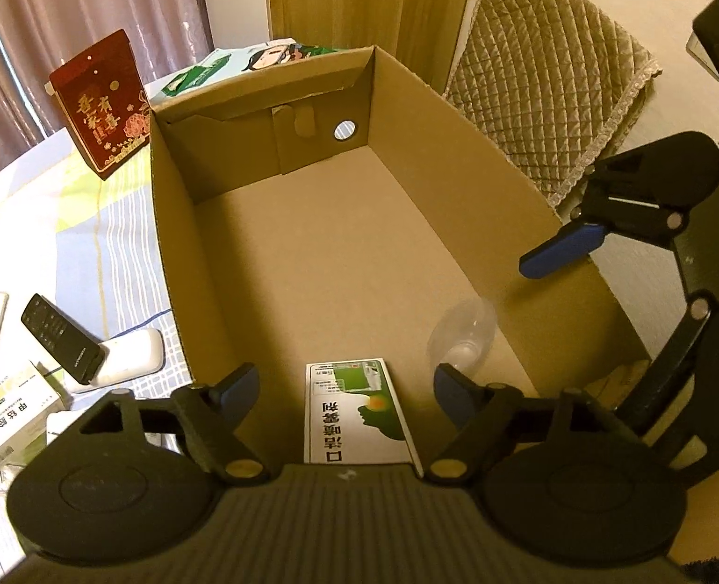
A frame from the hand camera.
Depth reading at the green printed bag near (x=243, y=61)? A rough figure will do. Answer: 368 millimetres
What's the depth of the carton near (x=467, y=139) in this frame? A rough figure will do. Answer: 223 millimetres
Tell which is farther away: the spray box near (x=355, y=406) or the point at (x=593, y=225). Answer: The spray box near (x=355, y=406)
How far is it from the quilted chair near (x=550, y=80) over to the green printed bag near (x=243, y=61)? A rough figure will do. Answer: 552 millimetres
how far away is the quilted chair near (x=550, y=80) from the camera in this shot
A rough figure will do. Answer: 505 millimetres
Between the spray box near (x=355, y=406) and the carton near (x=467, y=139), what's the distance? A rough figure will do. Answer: 193 millimetres
